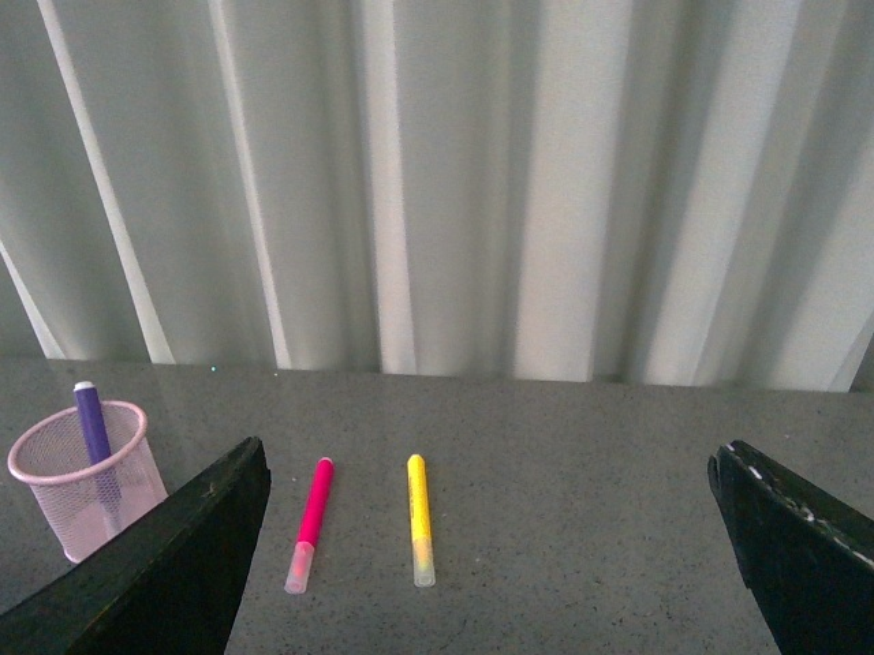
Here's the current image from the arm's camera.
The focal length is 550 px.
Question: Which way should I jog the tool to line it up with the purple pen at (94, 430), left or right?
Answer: left

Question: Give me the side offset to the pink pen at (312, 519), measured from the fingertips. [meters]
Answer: left by 0.113 m

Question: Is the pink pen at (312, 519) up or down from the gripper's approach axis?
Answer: down

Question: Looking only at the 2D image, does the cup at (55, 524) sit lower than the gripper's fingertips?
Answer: yes

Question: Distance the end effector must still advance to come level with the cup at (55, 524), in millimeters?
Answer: around 195 mm

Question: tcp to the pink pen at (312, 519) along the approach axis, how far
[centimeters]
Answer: around 23.5 cm

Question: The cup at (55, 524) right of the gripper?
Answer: no

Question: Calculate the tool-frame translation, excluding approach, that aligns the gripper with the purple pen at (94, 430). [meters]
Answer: left by 0.267 m / down by 0.196 m

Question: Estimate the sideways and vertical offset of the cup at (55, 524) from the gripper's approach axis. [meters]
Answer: left by 0.290 m / down by 0.250 m

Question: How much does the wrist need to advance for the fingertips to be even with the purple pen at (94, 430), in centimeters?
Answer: around 23.8 cm

